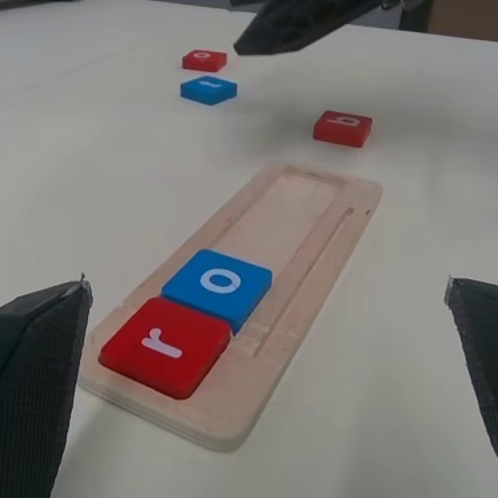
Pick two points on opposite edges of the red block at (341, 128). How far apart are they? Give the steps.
Actual size ≈ 3.3 cm
Endpoints: (316, 124), (368, 133)
Size in pixels = √((368 - 316)² + (133 - 124)²) = 53 px
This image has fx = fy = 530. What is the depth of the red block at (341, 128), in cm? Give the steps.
Distance = focal length · actual size / size in pixels = 530 · 3.3 / 53 = 33.0 cm
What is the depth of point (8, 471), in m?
0.07
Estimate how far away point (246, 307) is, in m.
0.18
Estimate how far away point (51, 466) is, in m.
0.08
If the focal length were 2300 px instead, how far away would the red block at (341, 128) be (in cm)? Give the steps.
Distance = focal length · actual size / size in pixels = 2300 · 3.3 / 53 = 143.2 cm
